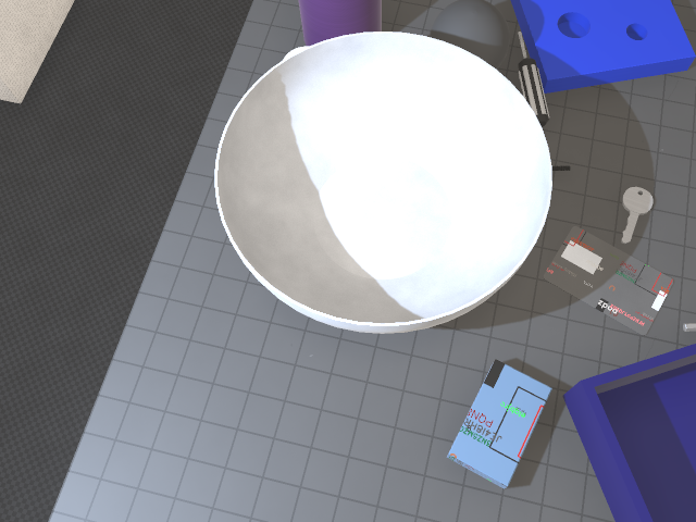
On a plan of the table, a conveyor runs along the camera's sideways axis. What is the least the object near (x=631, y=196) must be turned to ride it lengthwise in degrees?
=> 66
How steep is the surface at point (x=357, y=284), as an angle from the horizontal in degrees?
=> 28
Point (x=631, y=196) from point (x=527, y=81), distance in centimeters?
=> 12.9
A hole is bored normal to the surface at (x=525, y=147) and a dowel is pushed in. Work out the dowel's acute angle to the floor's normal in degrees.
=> 72
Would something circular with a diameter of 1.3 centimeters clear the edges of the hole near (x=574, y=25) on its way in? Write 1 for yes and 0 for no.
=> 1
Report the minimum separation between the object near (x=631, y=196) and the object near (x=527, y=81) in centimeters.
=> 8.5
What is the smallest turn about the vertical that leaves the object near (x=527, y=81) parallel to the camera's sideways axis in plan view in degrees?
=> 85
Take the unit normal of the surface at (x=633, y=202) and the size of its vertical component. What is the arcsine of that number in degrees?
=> 89
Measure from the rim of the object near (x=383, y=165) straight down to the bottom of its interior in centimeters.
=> 7.7
